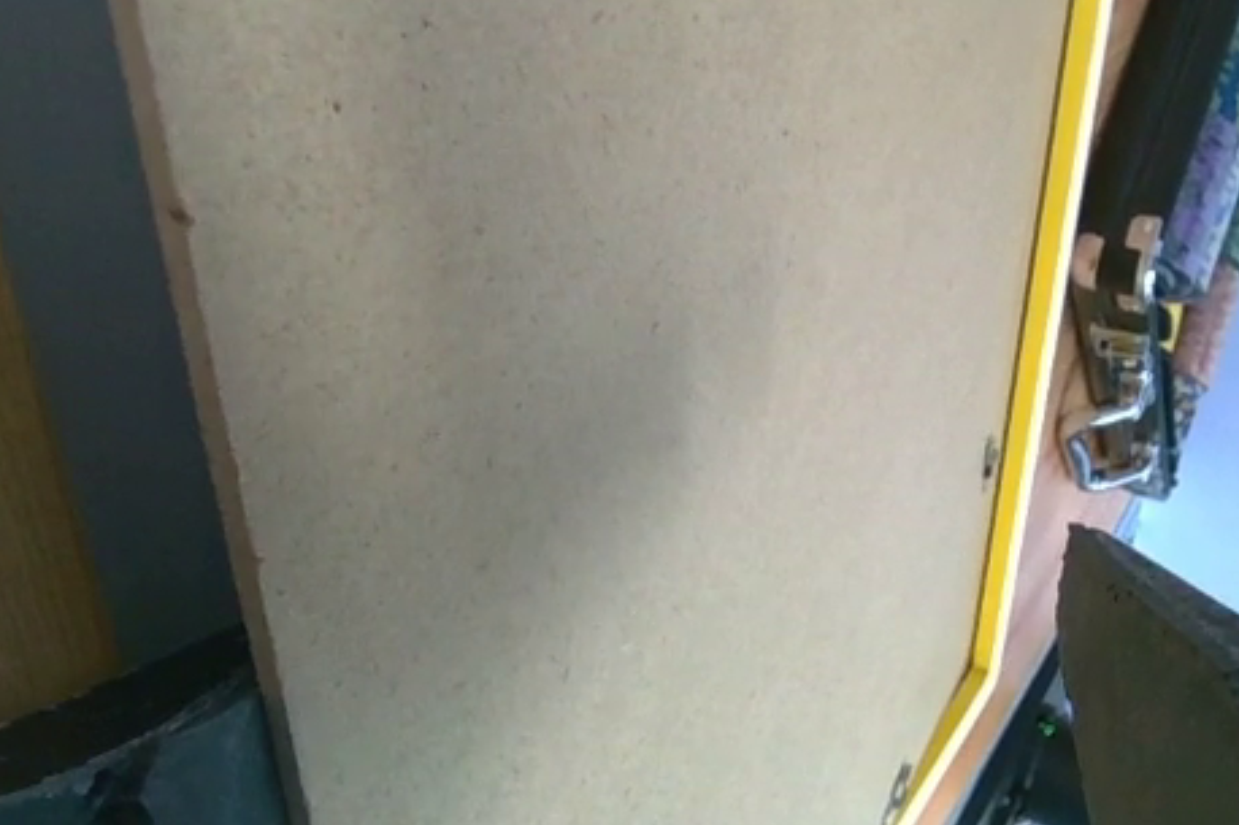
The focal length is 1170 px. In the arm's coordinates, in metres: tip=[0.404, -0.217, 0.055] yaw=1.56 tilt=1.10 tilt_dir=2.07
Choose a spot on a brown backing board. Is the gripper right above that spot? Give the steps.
Brown backing board: pixel (588, 20)
Where the gripper would land: (636, 507)
Offset right in the picture ≈ -0.009 m
Offset up in the picture ≈ 0.064 m
Picture right, in the arm's axes = (cos(yaw), sin(yaw)) = (cos(1.56), sin(1.56)) = (0.011, 1.000)
Picture up, in the arm's axes = (-sin(yaw), cos(yaw)) = (-1.000, 0.011)
Move = offset right × picture right + offset up × picture up = -0.009 × (0.011, 1.000) + 0.064 × (-1.000, 0.011) = (-0.064, -0.008) m
Target = tip + move = (0.404, -0.217) + (-0.064, -0.008) = (0.340, -0.225) m
Distance to move = √((-0.064)² + (-0.008)²) = 0.064 m
Lined up (within 0.02 m)? 0.064 ≥ 0.02, so no
